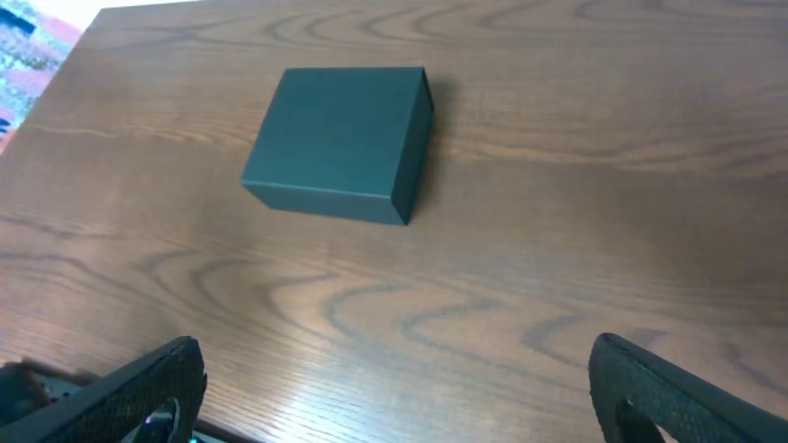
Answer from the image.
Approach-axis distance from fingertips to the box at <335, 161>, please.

38.2 cm

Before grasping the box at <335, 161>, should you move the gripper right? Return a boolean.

false

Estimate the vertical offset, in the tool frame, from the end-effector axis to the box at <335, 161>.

6.2 cm down

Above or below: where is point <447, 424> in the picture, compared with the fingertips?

below

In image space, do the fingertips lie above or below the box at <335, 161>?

below

